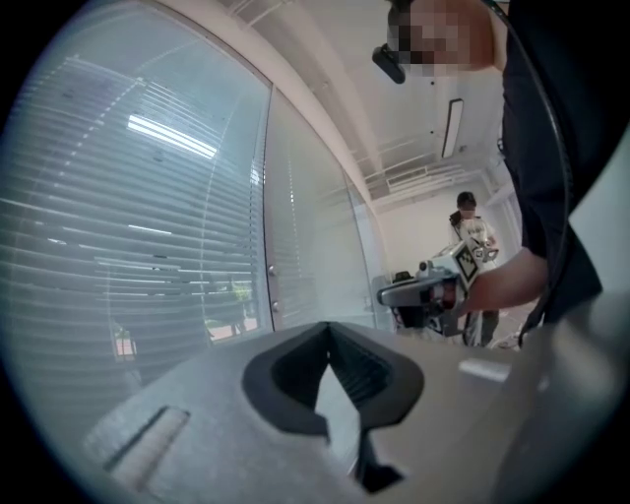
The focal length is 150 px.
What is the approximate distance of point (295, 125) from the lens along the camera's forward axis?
0.80 metres

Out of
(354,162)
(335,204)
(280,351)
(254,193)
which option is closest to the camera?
(280,351)

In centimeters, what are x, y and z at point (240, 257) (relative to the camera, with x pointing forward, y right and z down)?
(33.9, -19.4, 2.0)

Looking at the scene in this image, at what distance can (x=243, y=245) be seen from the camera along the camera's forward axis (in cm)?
35.4

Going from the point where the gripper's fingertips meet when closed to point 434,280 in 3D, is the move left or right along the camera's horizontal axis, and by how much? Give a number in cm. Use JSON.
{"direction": "right", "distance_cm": 16.9}

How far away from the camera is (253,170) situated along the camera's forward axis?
430 mm

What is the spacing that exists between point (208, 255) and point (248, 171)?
0.29m

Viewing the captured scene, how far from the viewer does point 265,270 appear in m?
0.39

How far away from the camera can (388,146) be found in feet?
7.81

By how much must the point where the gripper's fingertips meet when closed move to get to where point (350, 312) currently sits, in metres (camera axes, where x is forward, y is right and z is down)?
(0.677, 0.165, 0.302)

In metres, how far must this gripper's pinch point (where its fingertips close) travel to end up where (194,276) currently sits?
0.28

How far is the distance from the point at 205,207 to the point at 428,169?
4.00 meters

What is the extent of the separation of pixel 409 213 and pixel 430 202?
59.4 centimetres

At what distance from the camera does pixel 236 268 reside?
0.32 m

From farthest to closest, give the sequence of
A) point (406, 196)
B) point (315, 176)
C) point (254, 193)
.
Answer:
point (406, 196) > point (315, 176) > point (254, 193)

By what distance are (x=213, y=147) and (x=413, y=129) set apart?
10.460ft

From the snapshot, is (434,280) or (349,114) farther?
(349,114)

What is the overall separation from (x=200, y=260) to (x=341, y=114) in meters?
2.65

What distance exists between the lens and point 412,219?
3076 mm

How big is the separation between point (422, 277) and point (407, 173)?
12.031 ft

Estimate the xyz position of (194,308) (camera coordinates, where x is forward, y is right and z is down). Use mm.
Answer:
(220, -236, 112)

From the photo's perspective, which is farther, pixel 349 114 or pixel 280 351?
pixel 349 114

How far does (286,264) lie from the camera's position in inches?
18.41

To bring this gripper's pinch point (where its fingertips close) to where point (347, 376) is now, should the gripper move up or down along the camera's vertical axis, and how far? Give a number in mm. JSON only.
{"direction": "down", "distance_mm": 24}

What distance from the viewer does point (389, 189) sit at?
313.6cm

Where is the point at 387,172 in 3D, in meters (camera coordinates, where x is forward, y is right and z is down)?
(3.048, 1.553, -1.766)
